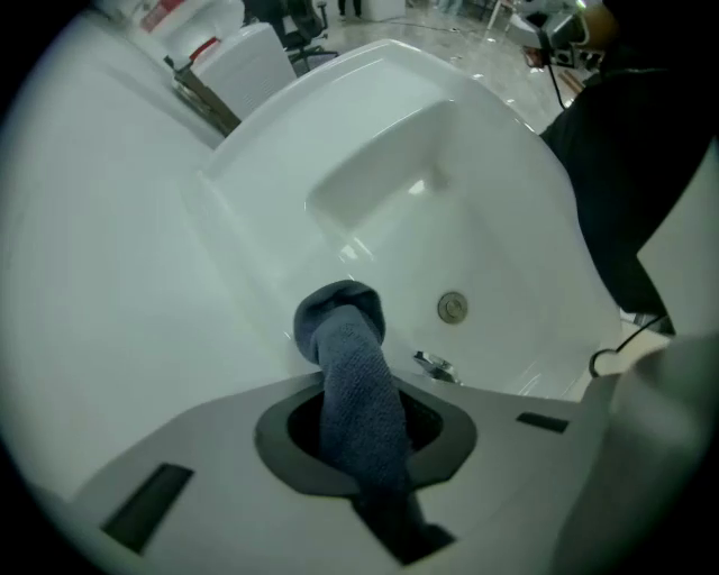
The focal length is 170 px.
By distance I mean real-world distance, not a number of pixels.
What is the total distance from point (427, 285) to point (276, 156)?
34.1 cm

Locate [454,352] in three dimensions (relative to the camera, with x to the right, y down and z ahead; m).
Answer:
(0.186, 0.131, 0.299)

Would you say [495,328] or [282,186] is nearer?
[282,186]

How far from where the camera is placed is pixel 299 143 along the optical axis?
0.661ft

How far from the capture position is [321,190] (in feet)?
0.69

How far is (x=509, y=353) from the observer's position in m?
0.29

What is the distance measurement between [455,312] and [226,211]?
446 millimetres

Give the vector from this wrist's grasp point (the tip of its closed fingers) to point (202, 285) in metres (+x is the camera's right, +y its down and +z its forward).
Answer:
(-0.182, -0.054, 0.038)

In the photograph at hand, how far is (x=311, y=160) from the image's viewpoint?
0.661ft

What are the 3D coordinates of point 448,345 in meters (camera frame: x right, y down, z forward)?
(0.175, 0.118, 0.304)

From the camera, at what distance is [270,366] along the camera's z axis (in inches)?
5.80

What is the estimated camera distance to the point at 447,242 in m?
0.32

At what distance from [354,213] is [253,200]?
0.17 m

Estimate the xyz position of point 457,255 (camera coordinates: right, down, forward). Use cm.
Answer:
(20.0, -6.3, 31.9)

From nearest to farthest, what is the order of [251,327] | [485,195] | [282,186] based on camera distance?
[251,327], [282,186], [485,195]

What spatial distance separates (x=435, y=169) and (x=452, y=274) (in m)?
0.23

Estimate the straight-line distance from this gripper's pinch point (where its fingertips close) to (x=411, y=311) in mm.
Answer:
218

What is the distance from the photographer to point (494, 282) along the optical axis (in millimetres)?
310

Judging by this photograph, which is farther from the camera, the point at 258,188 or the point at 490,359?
the point at 490,359

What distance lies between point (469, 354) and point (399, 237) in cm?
27.7

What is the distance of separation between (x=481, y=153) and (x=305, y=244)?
0.36 m

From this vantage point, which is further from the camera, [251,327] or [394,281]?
[394,281]

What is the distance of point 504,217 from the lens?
0.27 meters

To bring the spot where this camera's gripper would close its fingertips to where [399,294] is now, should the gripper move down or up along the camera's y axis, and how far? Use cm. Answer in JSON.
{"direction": "up", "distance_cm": 3.7}

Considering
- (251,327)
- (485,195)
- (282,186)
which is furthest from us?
(485,195)

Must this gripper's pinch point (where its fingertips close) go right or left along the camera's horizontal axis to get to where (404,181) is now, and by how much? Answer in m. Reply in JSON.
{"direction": "right", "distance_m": 0.082}

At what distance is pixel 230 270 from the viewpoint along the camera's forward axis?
0.604ft
